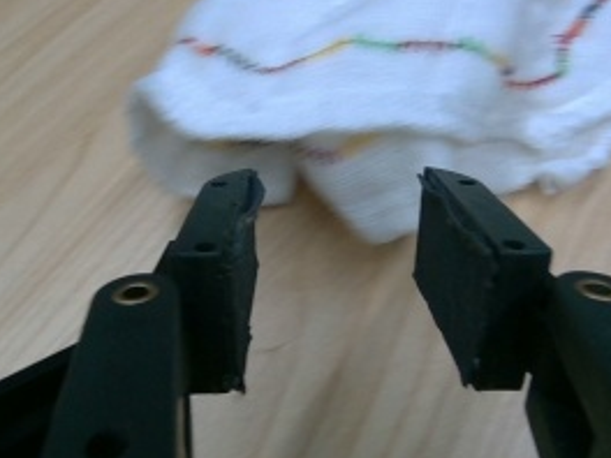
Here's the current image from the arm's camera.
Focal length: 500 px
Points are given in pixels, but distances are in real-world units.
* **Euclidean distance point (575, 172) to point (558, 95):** 0.028 metres
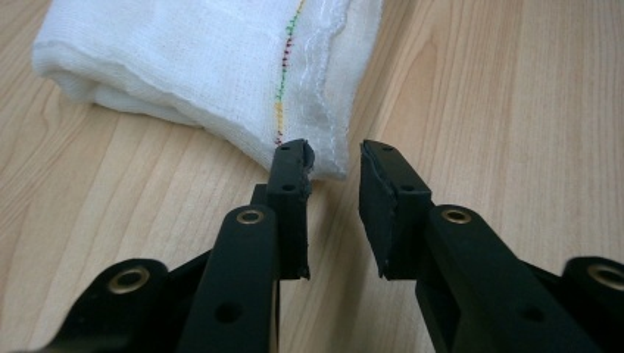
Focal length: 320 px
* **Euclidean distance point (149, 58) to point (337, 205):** 0.095 metres
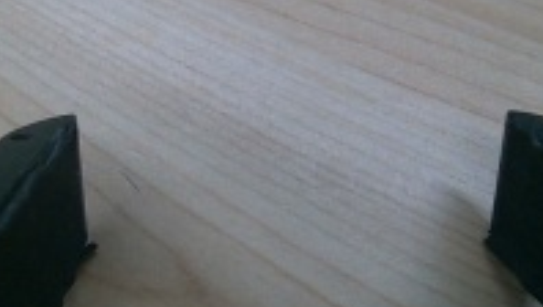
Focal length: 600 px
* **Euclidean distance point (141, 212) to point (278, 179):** 0.026 metres
